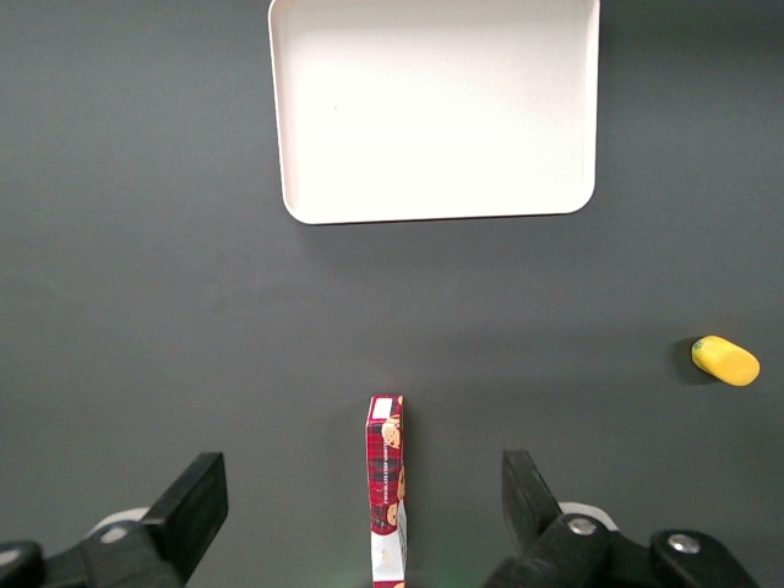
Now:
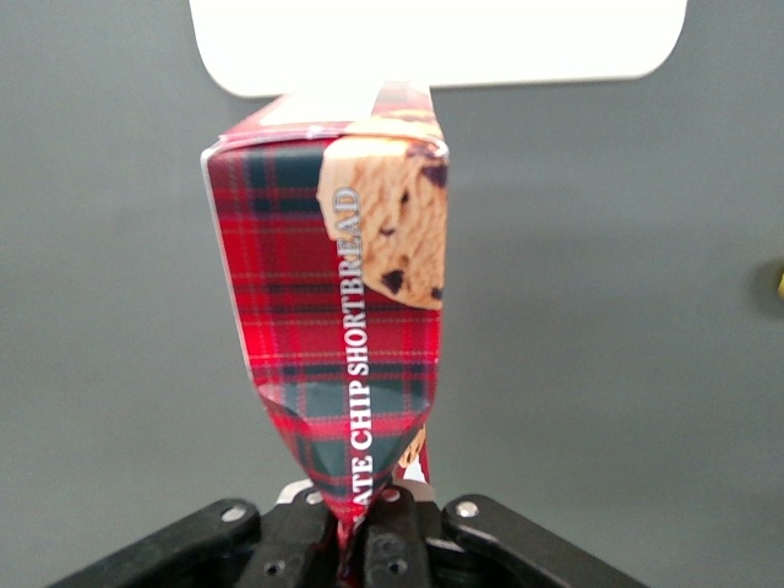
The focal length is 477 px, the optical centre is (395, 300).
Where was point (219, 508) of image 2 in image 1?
on the gripper
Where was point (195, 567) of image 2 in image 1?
on the gripper
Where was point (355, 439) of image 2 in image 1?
moved
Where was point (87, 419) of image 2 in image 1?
[184, 454]
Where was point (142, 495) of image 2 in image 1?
hidden
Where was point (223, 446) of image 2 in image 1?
[278, 479]
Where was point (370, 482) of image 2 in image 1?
moved
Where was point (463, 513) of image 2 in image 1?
on the gripper
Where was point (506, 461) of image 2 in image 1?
[489, 496]
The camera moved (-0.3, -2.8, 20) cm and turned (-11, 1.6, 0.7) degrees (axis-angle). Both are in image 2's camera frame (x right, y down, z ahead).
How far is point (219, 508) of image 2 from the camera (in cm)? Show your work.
Match in image 1: it moves with the camera, so can't triangulate
Estimated depth ≈ 10.9 cm
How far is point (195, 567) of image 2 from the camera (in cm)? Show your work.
Match in image 1: it moves with the camera, so can't triangulate
Estimated depth ≈ 9.6 cm
